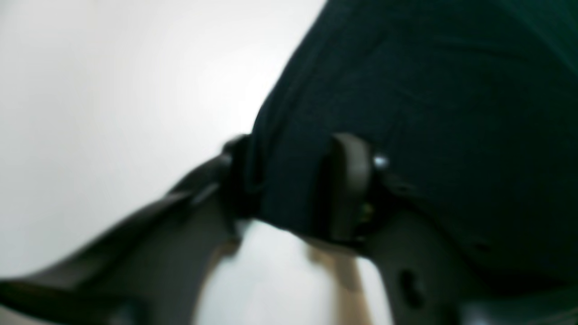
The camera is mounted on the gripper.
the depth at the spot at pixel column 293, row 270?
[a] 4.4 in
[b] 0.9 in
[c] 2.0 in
[a] 4.4 in

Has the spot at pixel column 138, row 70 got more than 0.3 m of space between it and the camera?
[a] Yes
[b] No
[b] No

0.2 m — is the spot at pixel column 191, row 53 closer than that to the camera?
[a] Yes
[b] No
[a] Yes

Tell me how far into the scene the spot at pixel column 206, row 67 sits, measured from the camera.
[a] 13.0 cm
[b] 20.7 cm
[a] 13.0 cm

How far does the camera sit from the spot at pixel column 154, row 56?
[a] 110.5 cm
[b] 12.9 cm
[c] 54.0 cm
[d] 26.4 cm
[b] 12.9 cm

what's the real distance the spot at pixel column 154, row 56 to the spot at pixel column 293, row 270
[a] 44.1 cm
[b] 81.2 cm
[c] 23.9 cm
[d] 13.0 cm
[d] 13.0 cm

